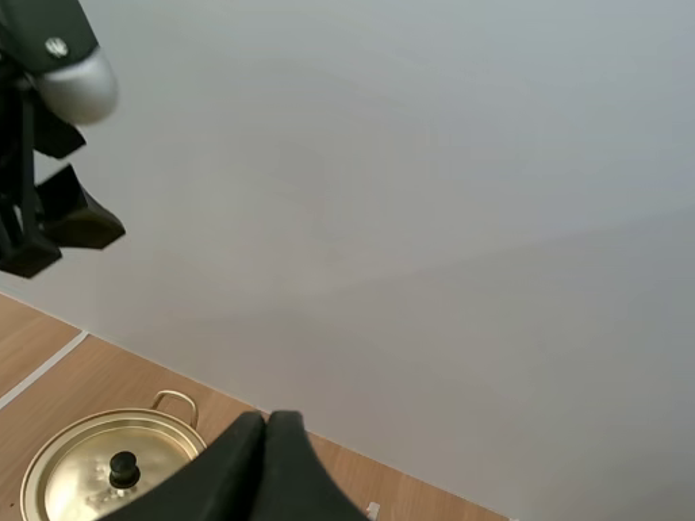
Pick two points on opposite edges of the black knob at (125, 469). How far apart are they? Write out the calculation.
Actual size ≈ 3.4 cm
Opposite edges: (125, 451), (125, 487)
Size in pixels = 487 - 451 = 36 px
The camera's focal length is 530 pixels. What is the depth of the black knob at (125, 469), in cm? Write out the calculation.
Depth = focal length * actual size / size in pixels = 530 * 3.4 / 36 = 50.1 cm
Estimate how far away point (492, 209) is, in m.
0.446
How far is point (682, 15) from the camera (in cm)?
33.6
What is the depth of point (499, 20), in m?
0.371
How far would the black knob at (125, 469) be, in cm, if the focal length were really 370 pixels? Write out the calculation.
Depth = focal length * actual size / size in pixels = 370 * 3.4 / 36 = 34.9 cm
